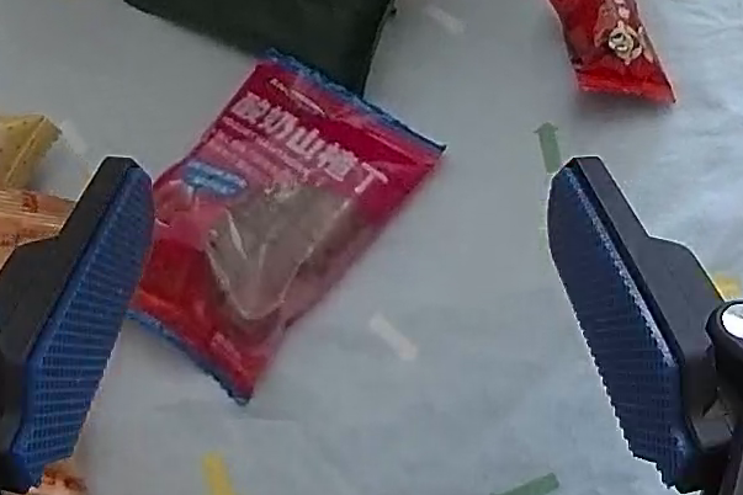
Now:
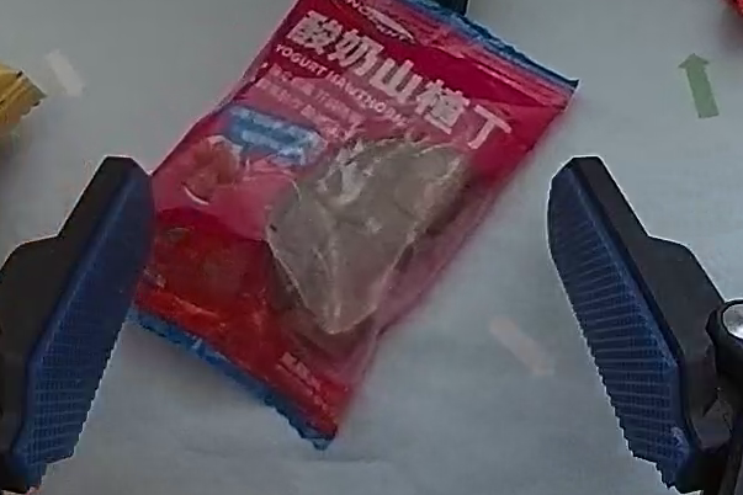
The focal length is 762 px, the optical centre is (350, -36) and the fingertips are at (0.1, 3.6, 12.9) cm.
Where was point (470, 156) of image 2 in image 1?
[356, 199]
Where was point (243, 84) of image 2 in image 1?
[198, 144]
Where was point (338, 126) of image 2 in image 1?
[261, 175]
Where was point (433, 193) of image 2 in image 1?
[329, 224]
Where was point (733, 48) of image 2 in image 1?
[582, 117]
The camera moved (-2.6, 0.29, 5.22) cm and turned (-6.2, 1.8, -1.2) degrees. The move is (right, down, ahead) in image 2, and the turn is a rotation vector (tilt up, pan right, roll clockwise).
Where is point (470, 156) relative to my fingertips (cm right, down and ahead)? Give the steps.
Match in image 1: (356, 199)
Lens distortion: small
With the camera's turn undone = (356, 199) rotated by (6.2, -1.8, 1.2) degrees = (328, 111)
Parallax in x = 328 − 470 = -142 px
Pixels from centre = 328 − 350 = -22 px
Depth = (focal length × move right − pixels from centre × move ahead) / parallax = (762 × (-2.6) − (-22) × 5.22) / (-142) = (-1981.2 − (-114.84)) / (-142) = -1866.36 / (-142) = 13.1 cm
Right of the camera = (x − centre x) × depth / focal length = (470 − 350) × 13.1 / 762 = 2.1 cm
Down from the camera = (y − centre y) × depth / focal length = (156 − (-36)) × 13.1 / 762 = 3.3 cm
Offset = (right, down, depth) − fingertips = (2.1, 3.3, 13.1) − (0.1, 3.6, 12.9) = (2.0, -0.3, 0.2) cm
Between the fingers? maybe
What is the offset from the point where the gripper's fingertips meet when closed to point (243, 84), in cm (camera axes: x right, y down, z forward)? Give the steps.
Match in image 1: (198, 144)
Lens distortion: too large to triangulate
Depth ≈ 13.5 cm
Right of the camera = (x − centre x) × depth / focal length = (243 − 350) × 13.5 / 762 = -1.9 cm
Down from the camera = (y − centre y) × depth / focal length = (84 − (-36)) × 13.5 / 762 = 2.1 cm
Offset = (right, down, depth) − fingertips = (-1.9, 2.1, 13.5) − (0.1, 3.6, 12.9) = (-2.0, -1.5, 0.6) cm
Between the fingers? maybe
